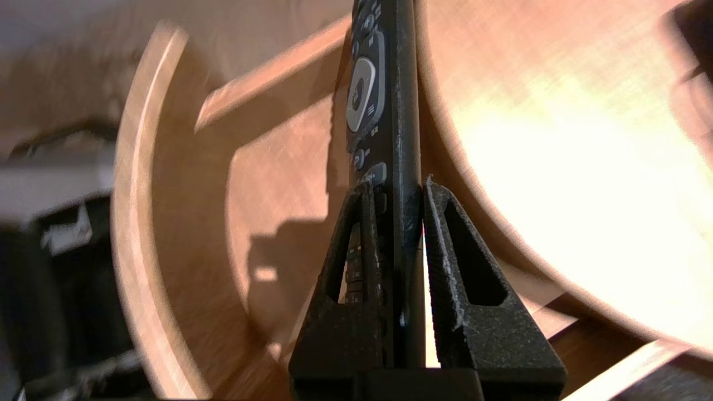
| the surface at 198,246–the surface at 186,375 distance (centimeters) | 8.7 |
| distance from camera to the surface at 186,375 (centimeters) | 17.0 |
| sensor-to-surface at 204,360 distance (centimeters) | 18.8 |
